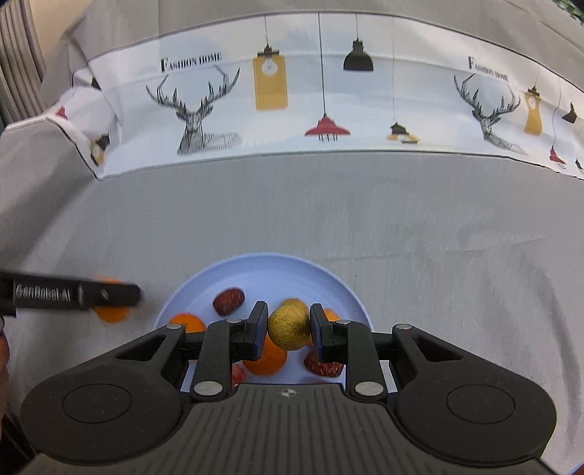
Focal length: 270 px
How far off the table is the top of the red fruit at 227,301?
21 millimeters.
